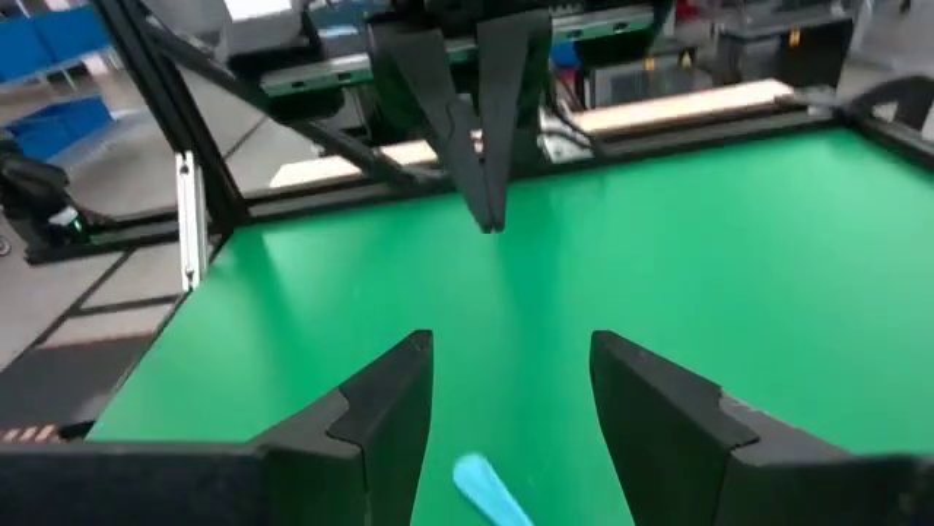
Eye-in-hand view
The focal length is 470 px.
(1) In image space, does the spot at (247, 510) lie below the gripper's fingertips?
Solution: Yes.
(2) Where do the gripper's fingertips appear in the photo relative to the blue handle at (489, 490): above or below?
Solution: Above.
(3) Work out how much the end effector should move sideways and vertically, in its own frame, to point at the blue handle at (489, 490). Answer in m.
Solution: Right 0.001 metres, down 0.154 metres.
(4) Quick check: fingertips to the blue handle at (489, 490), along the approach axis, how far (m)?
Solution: 0.106 metres.
